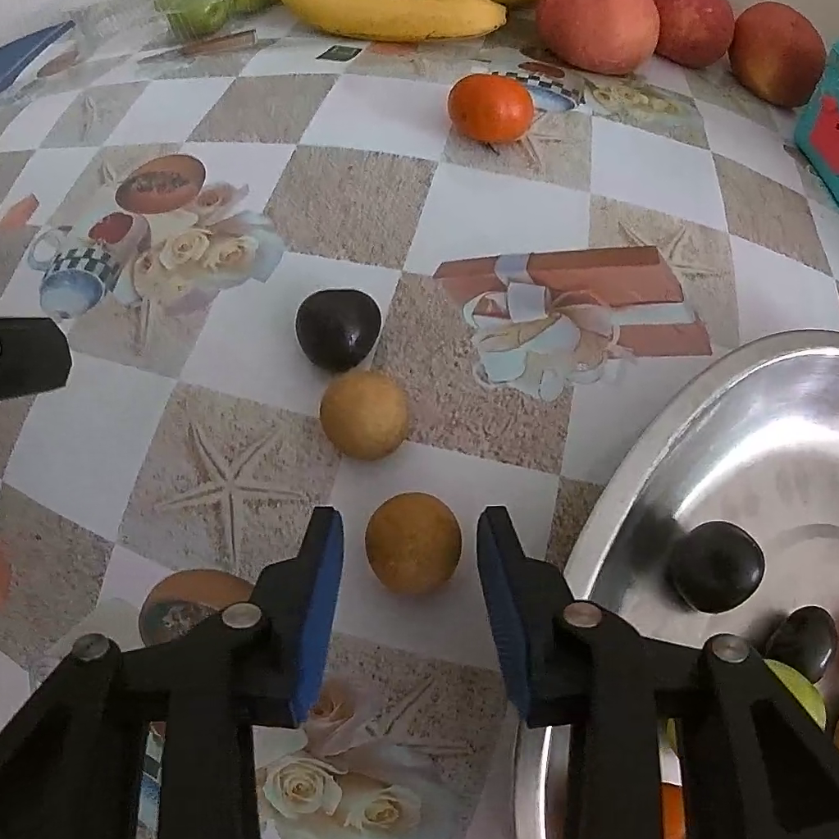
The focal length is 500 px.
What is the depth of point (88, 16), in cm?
26.6
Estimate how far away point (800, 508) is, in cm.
13.6
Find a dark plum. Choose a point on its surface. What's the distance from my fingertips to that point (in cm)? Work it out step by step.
Where the fingertips would meet: at (408, 530), depth ~ 12.9 cm
Dark plum: at (338, 329), depth ~ 15.3 cm
Ahead = object depth - fingertip depth = 15.3 - 12.9 = 2.4 cm
Right of the fingertips ~ -2.1 cm
Down from the fingertips ~ -5.6 cm
Distance = sqrt(ahead**2 + right**2 + down**2) = sqrt(2.4**2 + (-2.1)**2 + (-5.6)**2) = 6.4 cm
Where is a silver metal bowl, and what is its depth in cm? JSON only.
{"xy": [637, 451], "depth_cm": 11.8}
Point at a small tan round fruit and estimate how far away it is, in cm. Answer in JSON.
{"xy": [413, 542], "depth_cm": 12.1}
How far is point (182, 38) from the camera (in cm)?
28.7
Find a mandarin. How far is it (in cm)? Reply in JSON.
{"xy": [489, 109], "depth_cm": 18.2}
